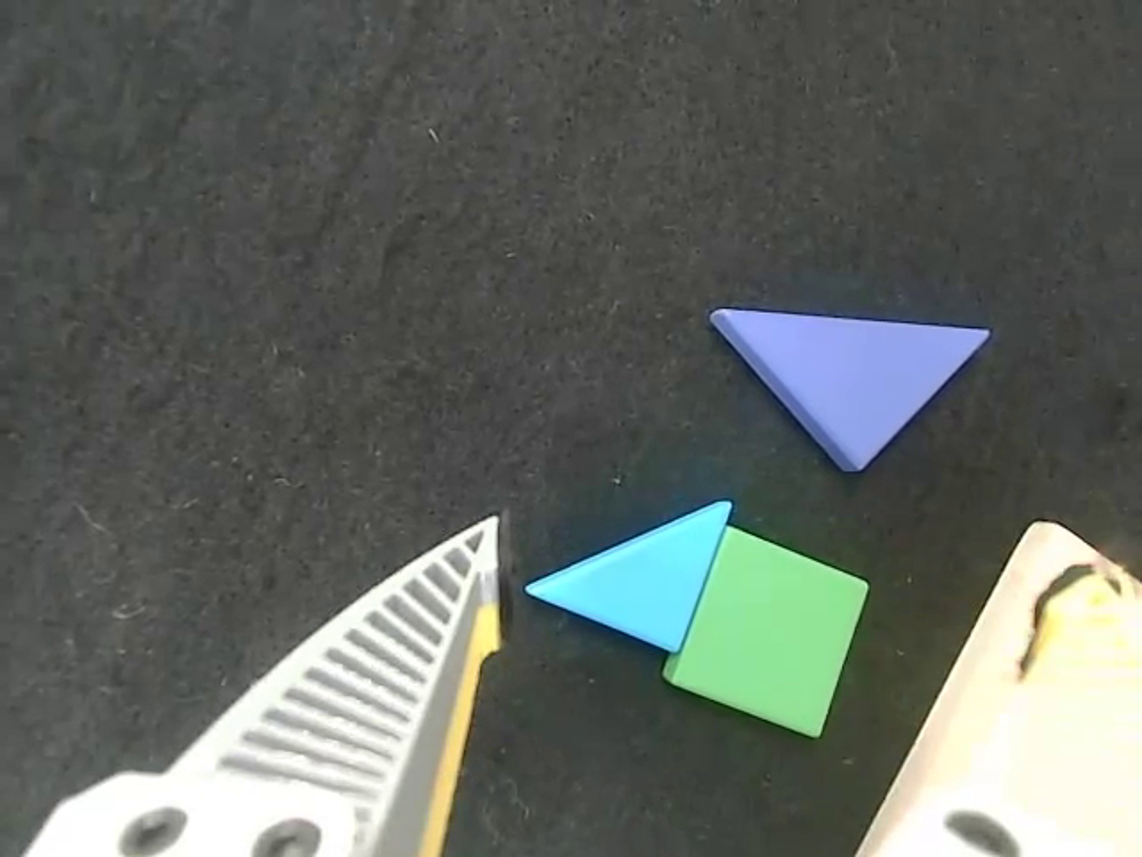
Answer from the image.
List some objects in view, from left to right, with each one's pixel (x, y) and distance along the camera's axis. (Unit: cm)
1. light blue triangle block: [648, 586]; 16.6 cm
2. green square block: [771, 629]; 16.9 cm
3. dark blue triangle block: [853, 384]; 17.8 cm

